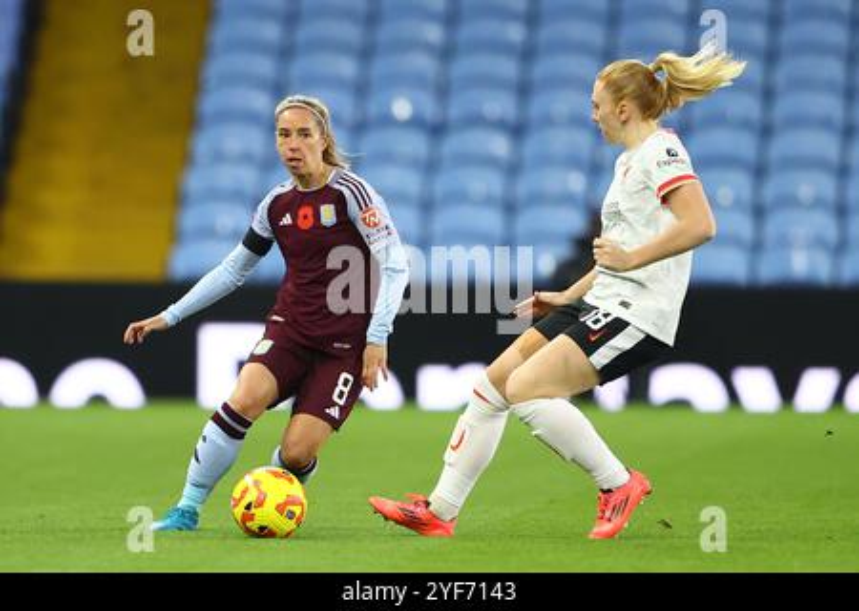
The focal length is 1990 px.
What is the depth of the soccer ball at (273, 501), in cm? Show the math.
Edge pixels: (230, 501), (307, 502)
Real size ≈ 29.6 cm
Apparent size = √((307 − 230)² + (502 − 501)²) = 77 px
Distance = focal length × real size / apparent size = 1990 × 29.6 / 77 = 765.0 cm
